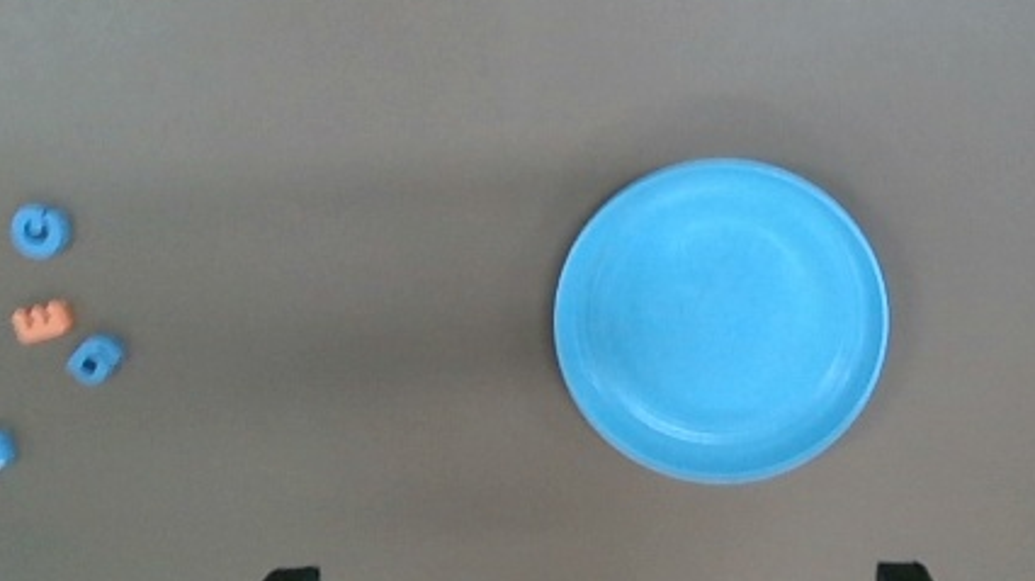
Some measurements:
[request] For my lab report, what is the width of the blue plate?
[reply] The physical width of the blue plate comes out to 197 millimetres.
